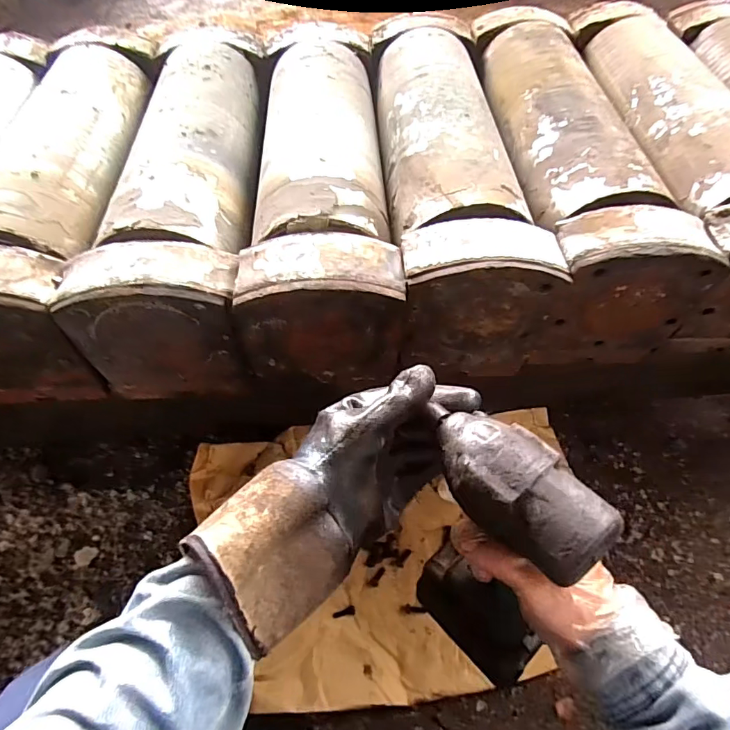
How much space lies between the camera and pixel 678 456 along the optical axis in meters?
0.870

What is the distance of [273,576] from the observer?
29.1 cm

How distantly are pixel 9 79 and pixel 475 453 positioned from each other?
0.869 metres

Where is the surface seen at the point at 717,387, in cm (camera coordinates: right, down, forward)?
(67.4, 4.3, 90.0)

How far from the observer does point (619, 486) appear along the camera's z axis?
0.813 m

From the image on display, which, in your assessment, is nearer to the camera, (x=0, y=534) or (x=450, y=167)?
(x=450, y=167)

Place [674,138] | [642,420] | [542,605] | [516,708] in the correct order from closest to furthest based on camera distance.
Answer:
[542,605], [674,138], [516,708], [642,420]

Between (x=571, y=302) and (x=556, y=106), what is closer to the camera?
(x=571, y=302)

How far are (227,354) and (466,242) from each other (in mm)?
273

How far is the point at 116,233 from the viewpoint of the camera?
47.0cm

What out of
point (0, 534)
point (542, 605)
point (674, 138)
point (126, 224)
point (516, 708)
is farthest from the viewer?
point (0, 534)

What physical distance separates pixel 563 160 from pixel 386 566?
2.040ft

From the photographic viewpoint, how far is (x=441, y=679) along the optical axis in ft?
2.187

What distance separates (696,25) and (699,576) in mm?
881

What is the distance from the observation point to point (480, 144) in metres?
0.532

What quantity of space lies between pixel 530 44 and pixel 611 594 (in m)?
0.722

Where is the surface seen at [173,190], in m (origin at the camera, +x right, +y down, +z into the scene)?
(-0.202, -0.184, 0.498)

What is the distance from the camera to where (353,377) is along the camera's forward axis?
21.75 inches

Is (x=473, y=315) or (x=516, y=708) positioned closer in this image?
(x=473, y=315)

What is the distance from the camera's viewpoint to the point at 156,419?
87.0 cm

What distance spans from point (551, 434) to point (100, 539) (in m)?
0.798

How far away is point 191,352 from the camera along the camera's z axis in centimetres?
49.8

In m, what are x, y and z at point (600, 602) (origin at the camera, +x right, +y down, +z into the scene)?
(0.149, 0.150, 0.297)
